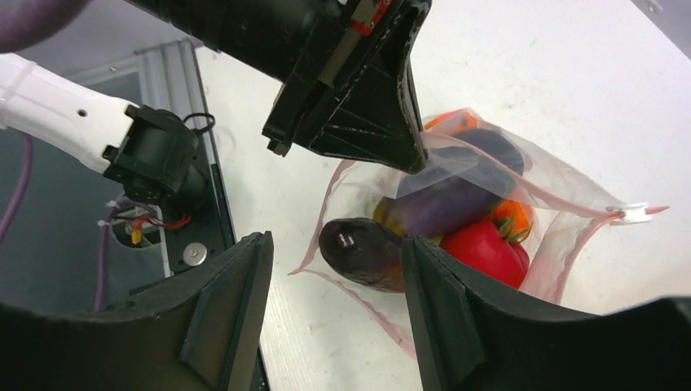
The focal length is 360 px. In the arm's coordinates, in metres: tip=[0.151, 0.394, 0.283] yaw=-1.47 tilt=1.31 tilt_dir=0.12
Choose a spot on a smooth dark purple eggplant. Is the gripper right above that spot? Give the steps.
Smooth dark purple eggplant: pixel (358, 243)
Going straight down, the gripper lands at: (346, 279)
Gap right in the image ≈ 0.009 m
Gap up in the image ≈ 0.018 m
Image right, in the arm's axes = (cos(yaw), sin(yaw)) = (cos(-1.47), sin(-1.47)) = (0.101, -0.995)
Image up, in the arm's axes = (-sin(yaw), cos(yaw)) = (0.995, 0.101)
Move = gap right × image right + gap up × image up = 0.009 × (0.101, -0.995) + 0.018 × (0.995, 0.101) = (0.019, -0.007) m
Goal = tip + move = (0.151, 0.394) + (0.019, -0.007) = (0.170, 0.387) m
Distance to move = √(0.019² + (-0.007)²) = 0.02025 m
Lined up (within 0.02 m)? 0.02025 ≥ 0.02, so no
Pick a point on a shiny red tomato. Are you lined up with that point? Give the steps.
Shiny red tomato: pixel (476, 244)
Going straight down, the gripper lands at: (346, 279)
Gap right in the image ≈ 0.106 m
Gap up in the image ≈ 0.041 m
Image right, in the arm's axes = (cos(yaw), sin(yaw)) = (cos(-1.47), sin(-1.47)) = (0.101, -0.995)
Image up, in the arm's axes = (-sin(yaw), cos(yaw)) = (0.995, 0.101)
Move = gap right × image right + gap up × image up = 0.106 × (0.101, -0.995) + 0.041 × (0.995, 0.101) = (0.052, -0.101) m
Goal = tip + move = (0.151, 0.394) + (0.052, -0.101) = (0.203, 0.293) m
Distance to move = √(0.052² + (-0.101)²) = 0.114 m
Lined up (within 0.02 m)? 0.114 ≥ 0.02, so no
